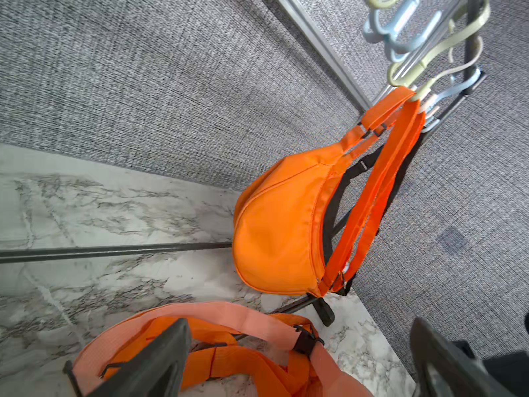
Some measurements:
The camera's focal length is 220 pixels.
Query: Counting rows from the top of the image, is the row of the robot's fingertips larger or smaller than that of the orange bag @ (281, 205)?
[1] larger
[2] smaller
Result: 1
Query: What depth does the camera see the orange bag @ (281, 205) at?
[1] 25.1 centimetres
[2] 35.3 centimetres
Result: 2
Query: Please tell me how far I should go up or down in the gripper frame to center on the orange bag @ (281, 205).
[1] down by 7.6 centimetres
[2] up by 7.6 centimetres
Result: 1
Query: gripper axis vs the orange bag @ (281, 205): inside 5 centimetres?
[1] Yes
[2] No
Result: 2
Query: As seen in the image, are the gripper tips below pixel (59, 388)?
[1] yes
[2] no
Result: 2
